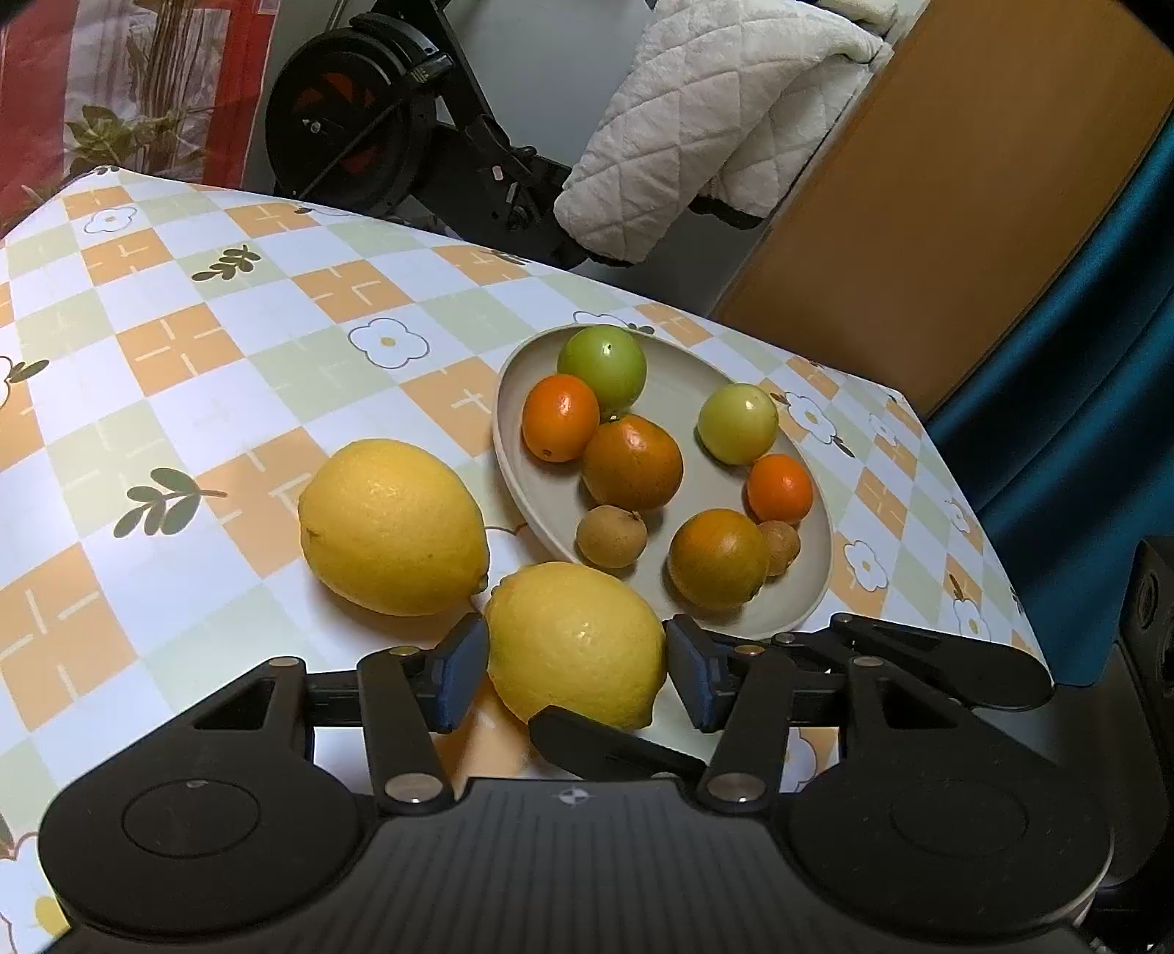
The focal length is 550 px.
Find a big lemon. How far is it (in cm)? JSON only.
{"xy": [393, 531], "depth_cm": 15.5}
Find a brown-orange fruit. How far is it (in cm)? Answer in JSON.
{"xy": [633, 468], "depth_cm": 22.6}
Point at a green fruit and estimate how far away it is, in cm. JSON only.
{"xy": [601, 356], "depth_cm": 26.1}
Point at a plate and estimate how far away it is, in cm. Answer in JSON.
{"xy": [552, 498], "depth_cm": 24.5}
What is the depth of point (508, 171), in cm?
71.9
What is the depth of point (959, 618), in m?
0.341
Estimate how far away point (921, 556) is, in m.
0.367
